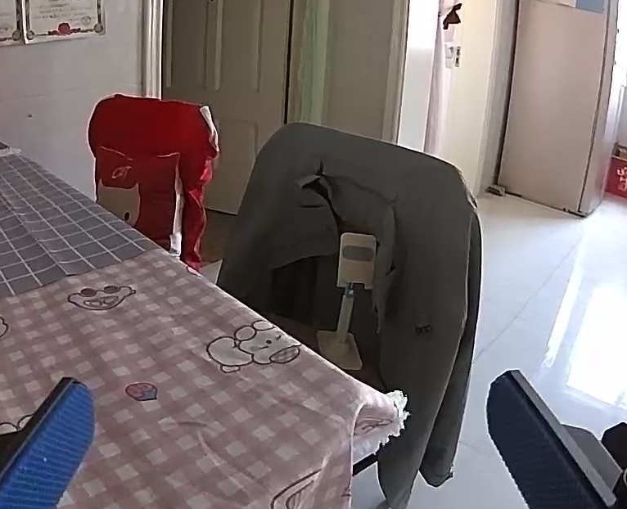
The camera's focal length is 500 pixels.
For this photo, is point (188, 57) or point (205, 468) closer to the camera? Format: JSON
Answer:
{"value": "point (205, 468)"}
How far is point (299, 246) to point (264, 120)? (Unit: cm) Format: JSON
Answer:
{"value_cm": 162}
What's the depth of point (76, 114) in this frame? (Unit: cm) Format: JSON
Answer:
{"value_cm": 145}
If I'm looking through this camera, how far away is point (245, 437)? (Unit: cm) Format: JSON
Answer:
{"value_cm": 33}
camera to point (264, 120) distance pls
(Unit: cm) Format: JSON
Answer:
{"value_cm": 246}
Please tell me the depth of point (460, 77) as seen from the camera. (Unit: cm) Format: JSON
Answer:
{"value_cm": 265}
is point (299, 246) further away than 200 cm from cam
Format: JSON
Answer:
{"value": false}
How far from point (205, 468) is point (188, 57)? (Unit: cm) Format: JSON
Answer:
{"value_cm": 253}
